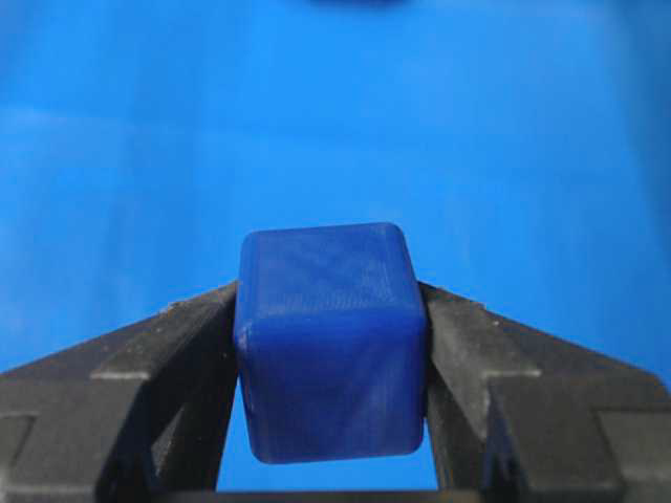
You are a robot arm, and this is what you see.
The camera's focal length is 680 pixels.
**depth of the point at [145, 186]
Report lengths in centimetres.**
50.1 cm

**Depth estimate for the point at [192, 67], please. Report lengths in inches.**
22.2 in

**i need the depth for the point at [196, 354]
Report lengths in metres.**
0.107 m

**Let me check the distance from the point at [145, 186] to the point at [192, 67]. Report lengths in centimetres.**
12.4 cm

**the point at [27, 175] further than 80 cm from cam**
nope

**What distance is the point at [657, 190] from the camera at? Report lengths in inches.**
21.5 in

